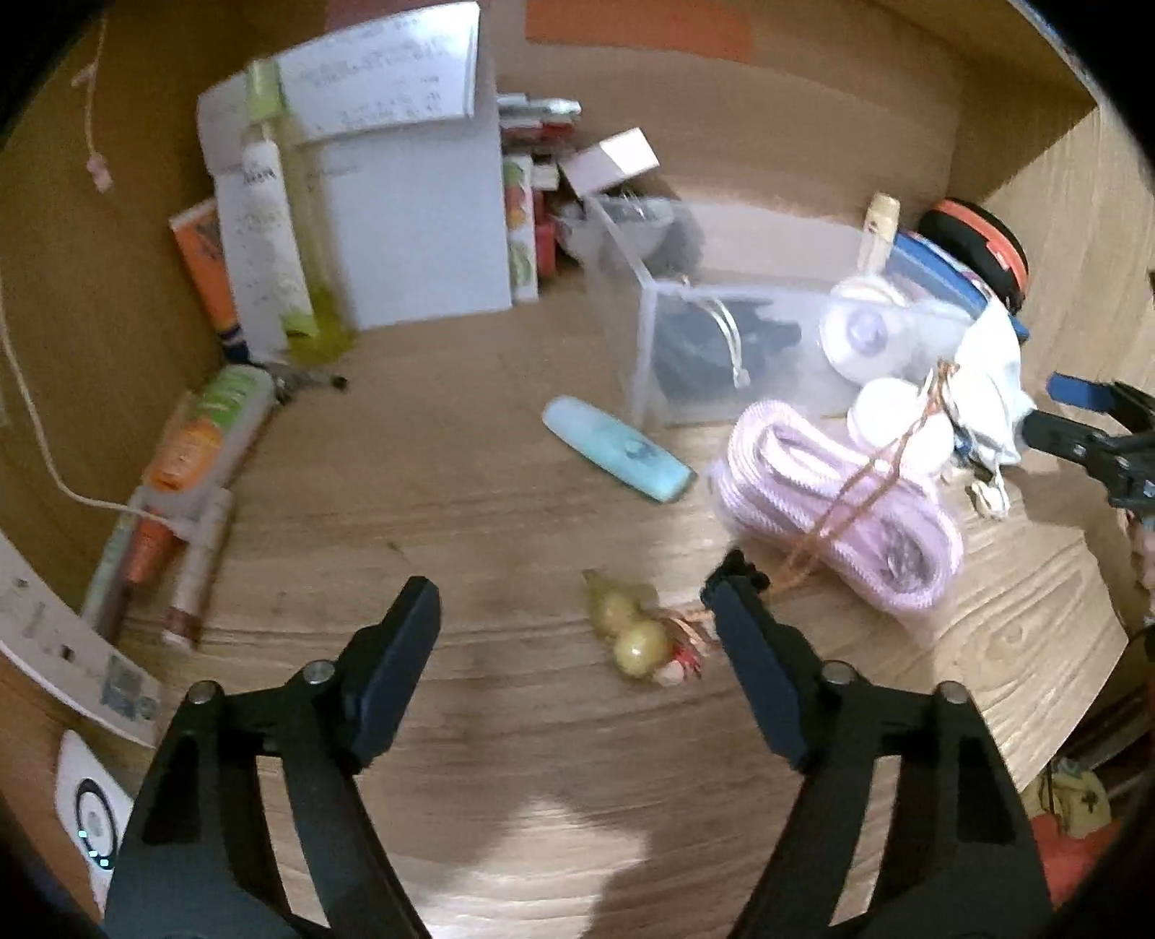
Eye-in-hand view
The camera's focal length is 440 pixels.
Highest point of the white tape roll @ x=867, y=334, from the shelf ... 7.6 cm
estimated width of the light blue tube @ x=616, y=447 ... 2.2 cm
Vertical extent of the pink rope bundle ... 2.6 cm
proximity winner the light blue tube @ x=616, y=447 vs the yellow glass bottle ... The light blue tube
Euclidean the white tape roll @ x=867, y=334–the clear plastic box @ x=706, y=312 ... 9.3 cm
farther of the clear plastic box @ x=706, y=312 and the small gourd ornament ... The clear plastic box
